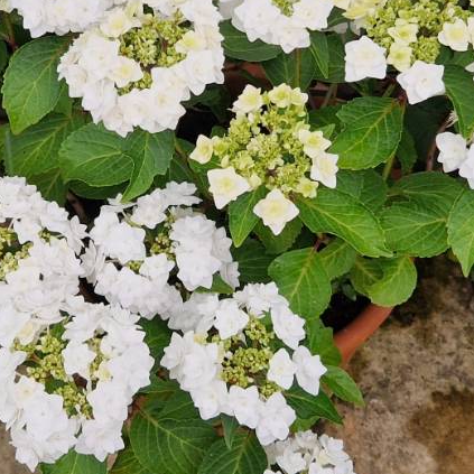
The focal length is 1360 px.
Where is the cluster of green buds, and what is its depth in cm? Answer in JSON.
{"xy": [268, 155], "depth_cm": 100.0}
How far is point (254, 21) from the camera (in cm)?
102.0
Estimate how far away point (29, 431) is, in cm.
99.8
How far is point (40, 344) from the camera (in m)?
1.02
